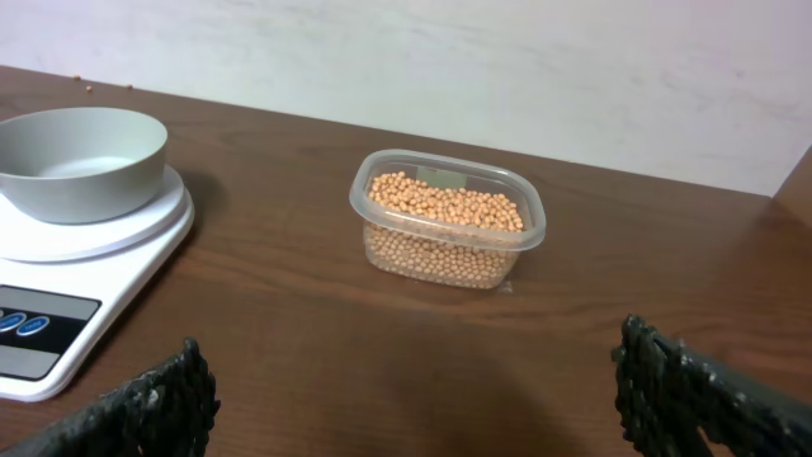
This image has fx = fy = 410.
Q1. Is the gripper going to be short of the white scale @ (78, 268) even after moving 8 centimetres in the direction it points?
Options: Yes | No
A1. Yes

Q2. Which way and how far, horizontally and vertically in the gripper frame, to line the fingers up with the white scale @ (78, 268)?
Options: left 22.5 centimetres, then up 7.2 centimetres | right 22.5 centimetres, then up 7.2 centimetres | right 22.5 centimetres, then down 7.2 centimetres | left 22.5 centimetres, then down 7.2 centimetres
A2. left 22.5 centimetres, then down 7.2 centimetres

